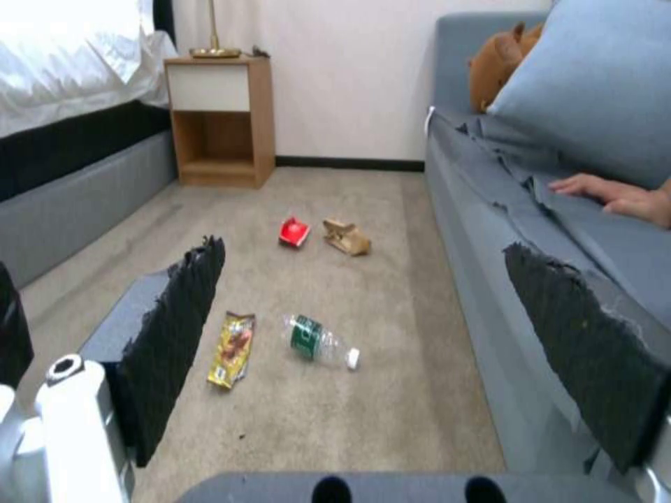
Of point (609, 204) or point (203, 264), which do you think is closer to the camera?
point (203, 264)

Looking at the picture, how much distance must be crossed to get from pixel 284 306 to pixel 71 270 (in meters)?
0.695

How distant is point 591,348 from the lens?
8.5cm

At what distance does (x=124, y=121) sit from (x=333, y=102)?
0.959m

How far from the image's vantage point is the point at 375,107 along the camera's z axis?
1.758 meters

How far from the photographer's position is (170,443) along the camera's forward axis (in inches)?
23.99

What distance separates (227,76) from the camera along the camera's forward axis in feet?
4.837

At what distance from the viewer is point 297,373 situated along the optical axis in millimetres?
738

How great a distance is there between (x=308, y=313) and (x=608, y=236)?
2.100 ft

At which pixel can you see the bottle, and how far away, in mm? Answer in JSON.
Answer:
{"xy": [317, 340], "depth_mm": 737}

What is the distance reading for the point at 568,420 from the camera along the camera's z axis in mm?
412

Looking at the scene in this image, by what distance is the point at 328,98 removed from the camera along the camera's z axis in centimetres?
177.5

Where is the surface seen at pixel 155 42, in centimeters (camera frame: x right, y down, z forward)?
(-84.4, -74.0, 158.2)

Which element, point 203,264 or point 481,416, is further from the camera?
point 481,416

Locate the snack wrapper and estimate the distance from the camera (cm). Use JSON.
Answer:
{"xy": [233, 348], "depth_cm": 78.0}

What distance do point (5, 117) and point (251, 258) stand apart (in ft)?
2.244

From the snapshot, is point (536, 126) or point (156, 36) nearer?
point (536, 126)

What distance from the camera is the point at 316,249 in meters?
1.170

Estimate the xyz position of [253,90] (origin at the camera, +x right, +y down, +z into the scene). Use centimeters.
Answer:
(-37.2, -55.4, 153.6)
